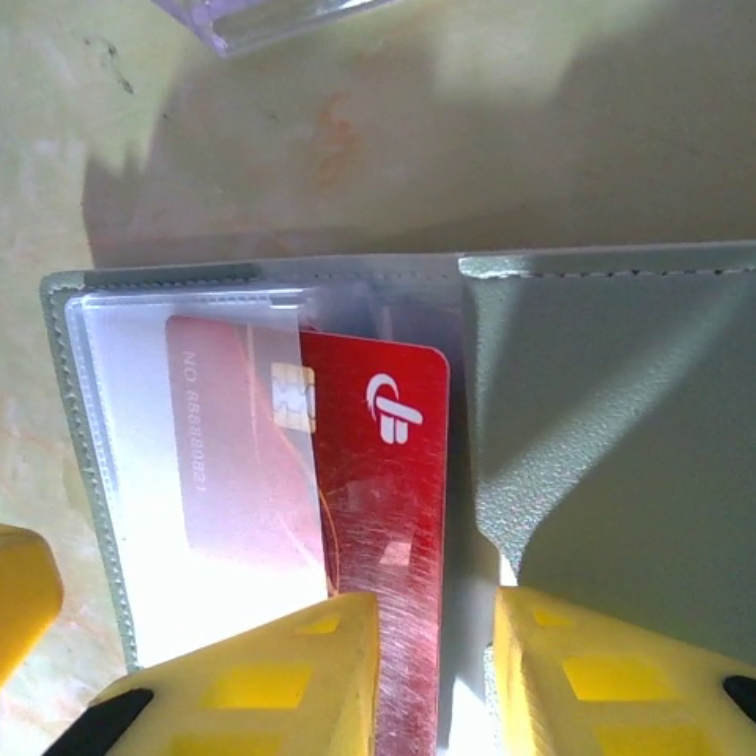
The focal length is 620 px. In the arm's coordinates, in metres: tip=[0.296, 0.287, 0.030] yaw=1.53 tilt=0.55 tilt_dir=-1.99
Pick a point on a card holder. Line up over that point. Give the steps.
Card holder: pixel (673, 441)
Spot straight below the gripper: (440, 614)
Offset right in the image ≈ 0.031 m
Offset up in the image ≈ 0.030 m
Image right, in the arm's axes = (cos(yaw), sin(yaw)) = (cos(1.53), sin(1.53)) = (0.041, 0.999)
Image up, in the arm's axes = (-sin(yaw), cos(yaw)) = (-0.999, 0.041)
Move = offset right * image right + offset up * image up = 0.031 * (0.041, 0.999) + 0.030 * (-0.999, 0.041) = (-0.029, 0.032) m
New position = tip + move = (0.296, 0.287) + (-0.029, 0.032) = (0.267, 0.319) m
Distance to move = sqrt((-0.029)^2 + 0.032^2) = 0.043 m
Lined up before the move (within 0.02 m)? 0.043 >= 0.02, so no
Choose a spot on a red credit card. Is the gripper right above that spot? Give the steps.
Red credit card: pixel (383, 457)
Spot straight below the gripper: (440, 614)
Offset right in the image ≈ -0.009 m
Offset up in the image ≈ 0.025 m
Image right, in the arm's axes = (cos(yaw), sin(yaw)) = (cos(1.53), sin(1.53)) = (0.041, 0.999)
Image up, in the arm's axes = (-sin(yaw), cos(yaw)) = (-0.999, 0.041)
Move = offset right * image right + offset up * image up = -0.009 * (0.041, 0.999) + 0.025 * (-0.999, 0.041) = (-0.025, -0.008) m
New position = tip + move = (0.296, 0.287) + (-0.025, -0.008) = (0.271, 0.279) m
Distance to move = sqrt((-0.025)^2 + (-0.008)^2) = 0.026 m
Lined up (within 0.02 m)? 0.026 >= 0.02, so no
